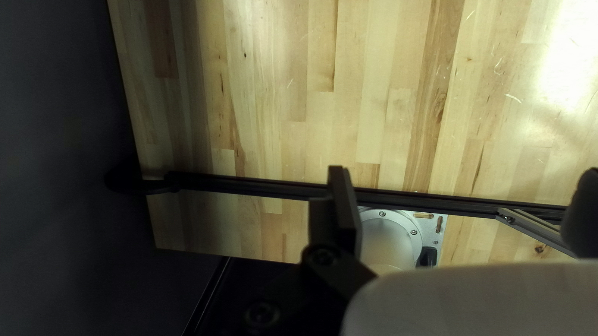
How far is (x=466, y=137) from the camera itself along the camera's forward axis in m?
0.52

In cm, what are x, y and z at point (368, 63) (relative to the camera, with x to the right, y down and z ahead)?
(8.6, -13.0, 49.9)

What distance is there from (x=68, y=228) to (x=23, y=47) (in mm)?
228

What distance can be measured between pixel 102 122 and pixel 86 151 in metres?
0.05

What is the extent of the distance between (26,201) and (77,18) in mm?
238

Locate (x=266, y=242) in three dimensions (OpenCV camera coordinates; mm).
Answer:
(-53, 124, 649)

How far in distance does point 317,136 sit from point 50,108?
334 millimetres

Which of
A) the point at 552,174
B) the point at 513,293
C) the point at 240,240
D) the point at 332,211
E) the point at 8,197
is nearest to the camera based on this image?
the point at 513,293

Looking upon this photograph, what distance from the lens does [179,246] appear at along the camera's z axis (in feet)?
2.24

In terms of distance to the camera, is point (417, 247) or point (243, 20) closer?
point (243, 20)

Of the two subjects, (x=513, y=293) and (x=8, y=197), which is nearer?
(x=513, y=293)

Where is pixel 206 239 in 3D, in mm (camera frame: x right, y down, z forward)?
(-156, 122, 667)

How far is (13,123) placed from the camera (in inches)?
17.13

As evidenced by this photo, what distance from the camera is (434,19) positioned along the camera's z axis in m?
0.47

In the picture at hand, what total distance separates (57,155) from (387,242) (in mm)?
431

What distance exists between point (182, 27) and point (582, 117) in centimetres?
50.9

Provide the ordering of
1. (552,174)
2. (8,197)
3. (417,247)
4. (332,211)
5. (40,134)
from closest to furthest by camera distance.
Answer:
1. (332,211)
2. (8,197)
3. (40,134)
4. (552,174)
5. (417,247)

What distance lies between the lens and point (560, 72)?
46.8 centimetres

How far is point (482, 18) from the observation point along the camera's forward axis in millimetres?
457

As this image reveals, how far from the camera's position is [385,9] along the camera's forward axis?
47.0 centimetres

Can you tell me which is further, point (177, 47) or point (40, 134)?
point (177, 47)

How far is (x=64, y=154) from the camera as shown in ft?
1.67

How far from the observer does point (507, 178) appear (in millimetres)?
534
